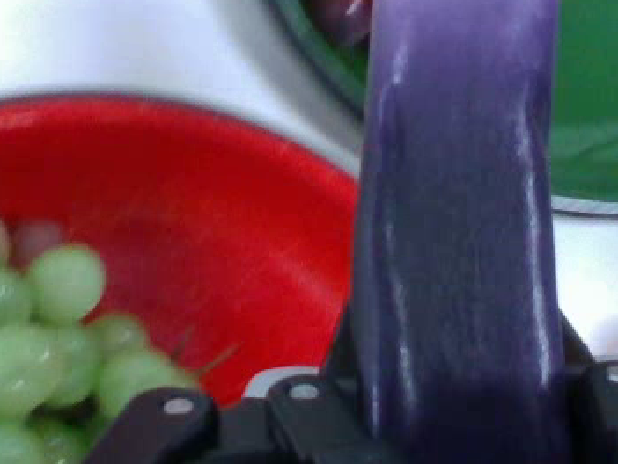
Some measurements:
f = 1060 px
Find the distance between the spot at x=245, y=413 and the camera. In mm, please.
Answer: approx. 154 millimetres
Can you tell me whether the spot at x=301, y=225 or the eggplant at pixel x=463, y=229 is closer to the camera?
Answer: the eggplant at pixel x=463, y=229
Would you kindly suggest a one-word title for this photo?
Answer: Produce
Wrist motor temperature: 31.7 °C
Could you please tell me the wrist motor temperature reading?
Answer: It is 31.7 °C.
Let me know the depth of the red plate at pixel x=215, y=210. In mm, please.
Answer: approx. 316 millimetres
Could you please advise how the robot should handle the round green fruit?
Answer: Please grip the bunch gently so that the grapes are not squashed or pulled loose.
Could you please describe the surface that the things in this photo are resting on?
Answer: They are resting on a plain white surface.
